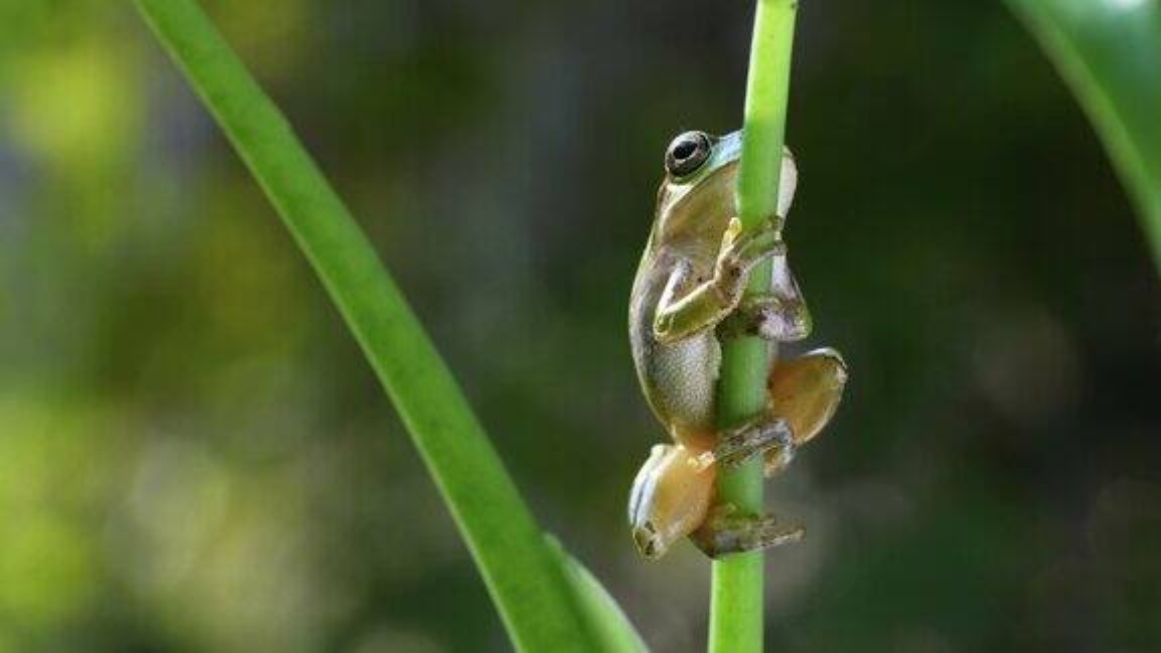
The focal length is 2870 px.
With the gripper opened to 8.5 mm, will the tree frog fit between the fingers? Reply YES or NO. -> NO.
I need the length of the tree frog. Answer in mm. Digits only. -> 40
what is distance of the tree frog to the camera
Answer in mm. Digits only. -> 274
